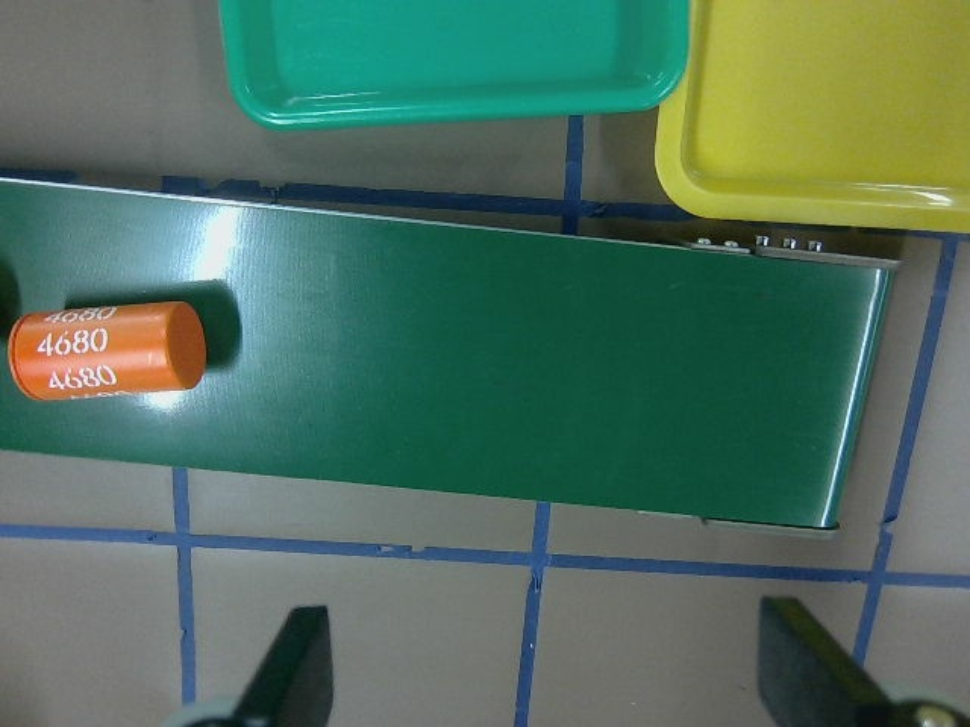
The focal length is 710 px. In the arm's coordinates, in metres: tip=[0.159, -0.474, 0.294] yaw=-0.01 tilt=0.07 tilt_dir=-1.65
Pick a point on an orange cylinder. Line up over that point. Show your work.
Orange cylinder: pixel (112, 349)
Going straight down, the gripper lands at: (512, 394)
Error right in the image ≈ -0.199 m
Error up in the image ≈ 0.034 m
Image right, in the arm's axes = (cos(yaw), sin(yaw)) = (cos(-0.01), sin(-0.01)) = (1.000, -0.010)
Image up, in the arm's axes = (-sin(yaw), cos(yaw)) = (0.010, 1.000)
Move = error right × image right + error up × image up = -0.199 × (1.000, -0.010) + 0.034 × (0.010, 1.000) = (-0.199, 0.036) m
Goal = tip + move = (0.159, -0.474) + (-0.199, 0.036) = (-0.040, -0.438) m
Distance to move = √((-0.199)² + 0.036²) = 0.202 m
Lined up to begin with (within 0.02 m)? 0.202 ≥ 0.02, so no
